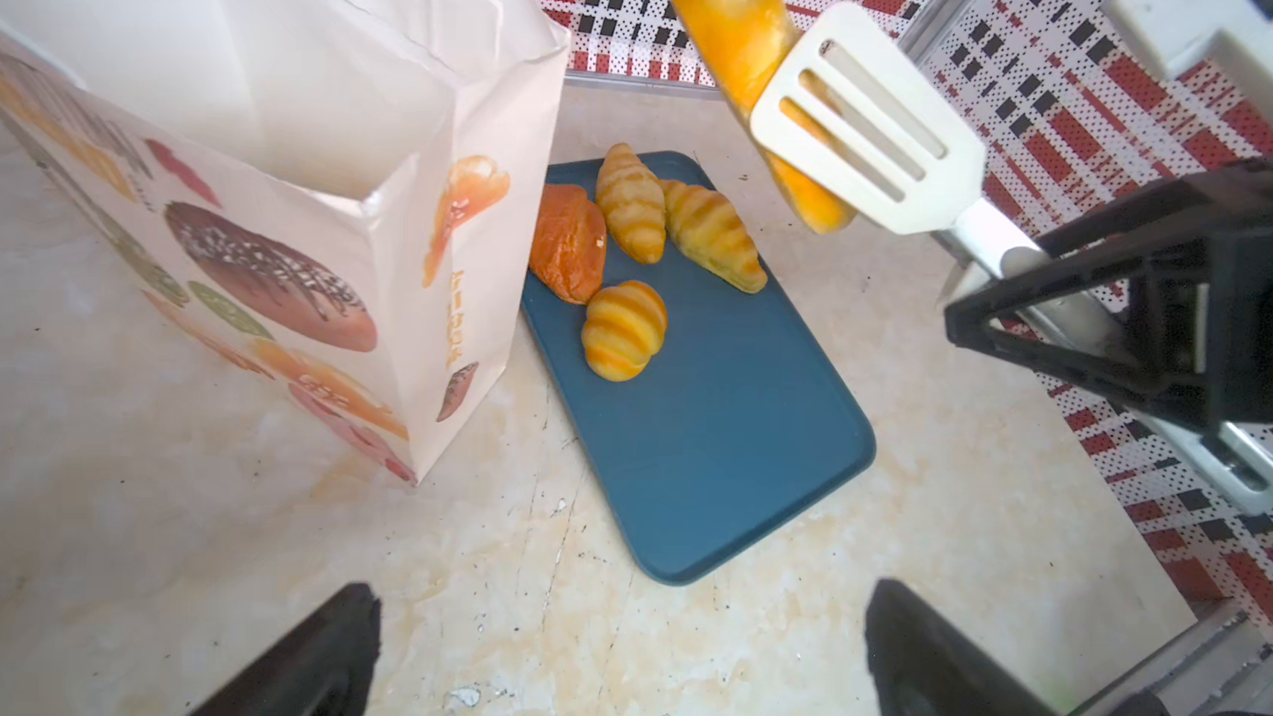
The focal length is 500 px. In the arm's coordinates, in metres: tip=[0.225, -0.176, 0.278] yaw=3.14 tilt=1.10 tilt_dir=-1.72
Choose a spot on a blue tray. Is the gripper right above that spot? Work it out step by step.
Blue tray: at (718, 441)
Going straight down, the gripper lands at: (492, 679)
Offset right in the picture ≈ 0.167 m
Offset up in the picture ≈ 0.158 m
Picture right, in the arm's axes = (cos(yaw), sin(yaw)) = (cos(3.14), sin(3.14)) = (-1.000, 0.002)
Picture up, in the arm's axes = (-sin(yaw), cos(yaw)) = (-0.002, -1.000)
Move = offset right × picture right + offset up × picture up = 0.167 × (-1.000, 0.002) + 0.158 × (-0.002, -1.000) = (-0.167, -0.158) m
Target = tip + move = (0.225, -0.176) + (-0.167, -0.158) = (0.058, -0.334) m
Distance to move = √((-0.167)² + (-0.158)²) = 0.230 m
Lined up (within 0.02 m)? 0.230 ≥ 0.02, so no
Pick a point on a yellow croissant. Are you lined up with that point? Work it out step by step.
Yellow croissant: at (629, 189)
Going straight down, the gripper lands at: (492, 679)
Offset right in the picture ≈ 0.073 m
Offset up in the picture ≈ 0.364 m
Picture right, in the arm's axes = (cos(yaw), sin(yaw)) = (cos(3.14), sin(3.14)) = (-1.000, 0.002)
Picture up, in the arm's axes = (-sin(yaw), cos(yaw)) = (-0.002, -1.000)
Move = offset right × picture right + offset up × picture up = 0.073 × (-1.000, 0.002) + 0.364 × (-0.002, -1.000) = (-0.074, -0.364) m
Target = tip + move = (0.225, -0.176) + (-0.074, -0.364) = (0.151, -0.540) m
Distance to move = √((-0.074)² + (-0.364)²) = 0.371 m
Lined up (within 0.02 m)? 0.371 ≥ 0.02, so no
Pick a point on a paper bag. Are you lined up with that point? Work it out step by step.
Paper bag: at (276, 77)
Going straight down, the gripper lands at: (492, 679)
Offset right in the picture ≈ -0.170 m
Offset up in the picture ≈ 0.262 m
Picture right, in the arm's axes = (cos(yaw), sin(yaw)) = (cos(3.14), sin(3.14)) = (-1.000, 0.002)
Picture up, in the arm's axes = (-sin(yaw), cos(yaw)) = (-0.002, -1.000)
Move = offset right × picture right + offset up × picture up = -0.170 × (-1.000, 0.002) + 0.262 × (-0.002, -1.000) = (0.169, -0.262) m
Target = tip + move = (0.225, -0.176) + (0.169, -0.262) = (0.394, -0.438) m
Distance to move = √(0.169² + (-0.262)²) = 0.312 m
Lined up (within 0.02 m)? 0.312 ≥ 0.02, so no
